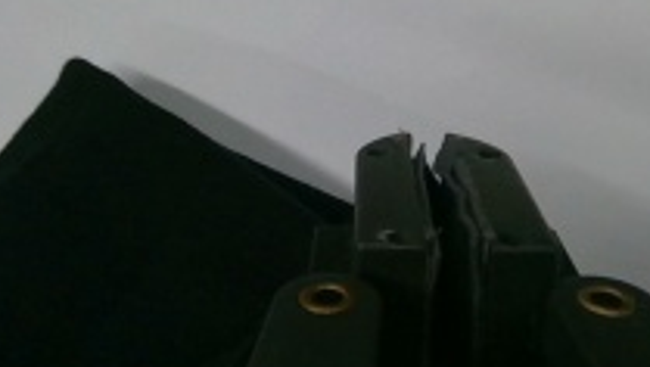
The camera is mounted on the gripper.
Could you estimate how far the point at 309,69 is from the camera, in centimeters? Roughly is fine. 20 centimeters
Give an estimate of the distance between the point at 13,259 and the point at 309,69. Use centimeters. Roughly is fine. 10 centimeters
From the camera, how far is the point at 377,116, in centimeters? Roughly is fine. 18 centimeters
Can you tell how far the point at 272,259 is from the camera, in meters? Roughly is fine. 0.17 meters
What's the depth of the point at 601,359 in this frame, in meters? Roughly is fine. 0.06 meters
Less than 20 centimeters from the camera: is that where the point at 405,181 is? yes
